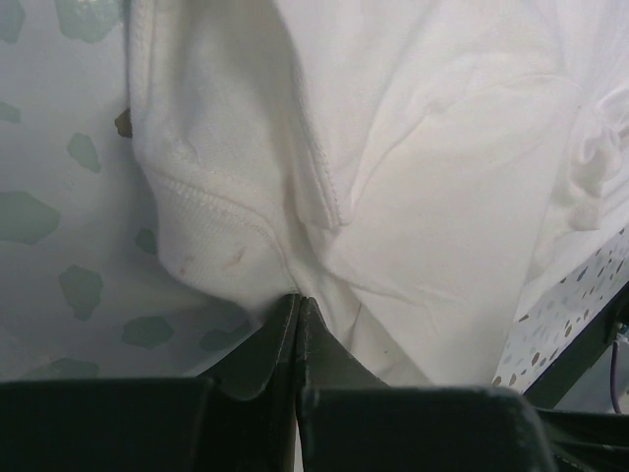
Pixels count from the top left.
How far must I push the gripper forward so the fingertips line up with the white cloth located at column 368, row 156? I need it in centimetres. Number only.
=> 2.7
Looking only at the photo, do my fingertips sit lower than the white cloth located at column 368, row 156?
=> yes
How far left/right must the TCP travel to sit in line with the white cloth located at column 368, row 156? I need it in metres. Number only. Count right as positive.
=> 0.024
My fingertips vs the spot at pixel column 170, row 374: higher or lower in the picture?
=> higher
